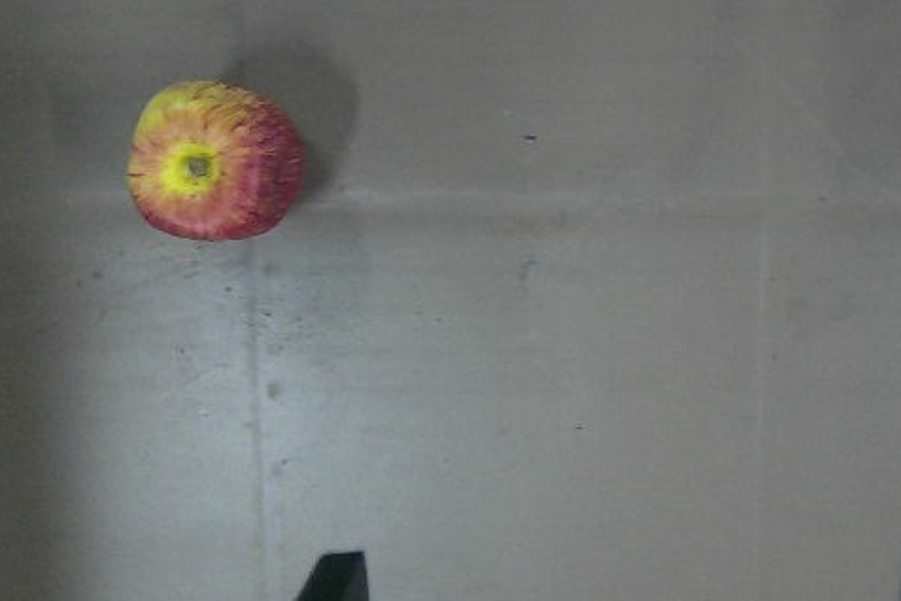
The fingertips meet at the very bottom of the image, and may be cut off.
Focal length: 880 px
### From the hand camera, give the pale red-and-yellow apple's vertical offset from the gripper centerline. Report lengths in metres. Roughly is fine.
Looking through the wrist camera, the vertical separation between the gripper's forward line and the pale red-and-yellow apple is 0.08 m up.

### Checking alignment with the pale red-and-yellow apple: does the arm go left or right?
The lateral correction needed for the pale red-and-yellow apple is to the left.

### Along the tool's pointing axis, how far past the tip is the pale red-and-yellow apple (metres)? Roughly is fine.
Moving straight along its axis, the tool tip reaches the level of the pale red-and-yellow apple after 0.20 m.

